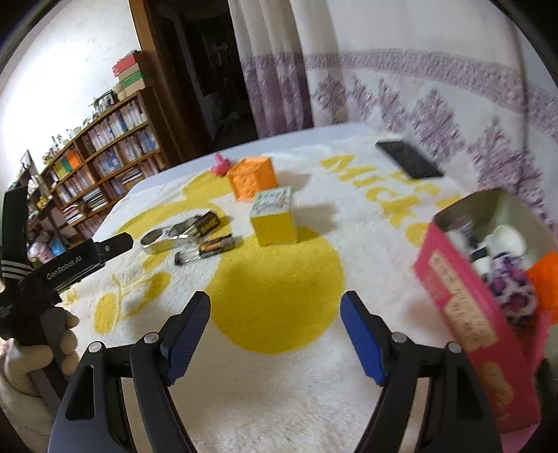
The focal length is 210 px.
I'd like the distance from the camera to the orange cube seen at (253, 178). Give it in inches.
Maybe 11.6 inches.
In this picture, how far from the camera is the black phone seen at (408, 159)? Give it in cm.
I'd say 32.3 centimetres.
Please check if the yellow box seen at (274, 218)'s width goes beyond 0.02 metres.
Yes
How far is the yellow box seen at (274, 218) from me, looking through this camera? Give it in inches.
It's roughly 8.6 inches from the lens.
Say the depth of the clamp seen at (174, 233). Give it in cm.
Approximately 28.6 centimetres.
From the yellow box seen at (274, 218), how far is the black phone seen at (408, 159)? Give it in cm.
Around 29.9 centimetres, point to point.
